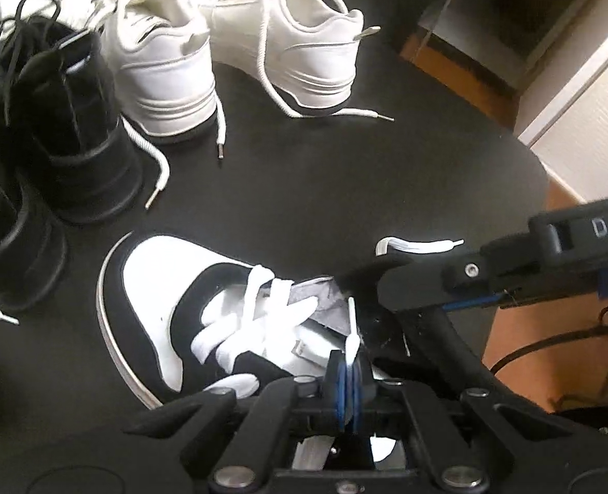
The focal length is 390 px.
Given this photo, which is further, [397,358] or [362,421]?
[397,358]

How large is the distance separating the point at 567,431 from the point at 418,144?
0.402 meters

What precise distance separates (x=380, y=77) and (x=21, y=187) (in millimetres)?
431

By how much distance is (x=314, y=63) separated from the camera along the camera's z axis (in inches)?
13.44

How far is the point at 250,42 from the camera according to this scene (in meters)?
0.340

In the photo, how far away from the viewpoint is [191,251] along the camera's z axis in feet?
0.665

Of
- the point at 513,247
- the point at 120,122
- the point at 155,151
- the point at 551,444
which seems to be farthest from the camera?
the point at 155,151

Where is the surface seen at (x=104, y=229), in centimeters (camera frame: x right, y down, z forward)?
(-15.9, -1.6, 27.9)

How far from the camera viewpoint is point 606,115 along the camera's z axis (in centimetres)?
129.4

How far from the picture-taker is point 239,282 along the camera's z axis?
183mm

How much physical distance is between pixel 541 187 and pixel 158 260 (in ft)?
1.600

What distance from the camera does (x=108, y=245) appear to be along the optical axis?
0.274 m

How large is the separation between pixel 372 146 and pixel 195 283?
0.279 metres

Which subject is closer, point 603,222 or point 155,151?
point 603,222

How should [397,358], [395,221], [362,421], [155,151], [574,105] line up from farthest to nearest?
[574,105] → [395,221] → [155,151] → [397,358] → [362,421]

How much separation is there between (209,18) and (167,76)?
121 mm

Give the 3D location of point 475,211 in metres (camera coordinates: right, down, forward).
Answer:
(0.187, -0.041, 0.394)

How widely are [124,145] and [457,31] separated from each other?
275.5 cm

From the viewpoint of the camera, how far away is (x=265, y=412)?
0.271 feet

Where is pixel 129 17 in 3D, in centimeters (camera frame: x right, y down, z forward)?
(-16.2, -20.6, 27.9)

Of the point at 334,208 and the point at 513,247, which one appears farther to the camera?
the point at 334,208

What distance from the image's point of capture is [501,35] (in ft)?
8.067

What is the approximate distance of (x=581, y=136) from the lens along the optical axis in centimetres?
144.7
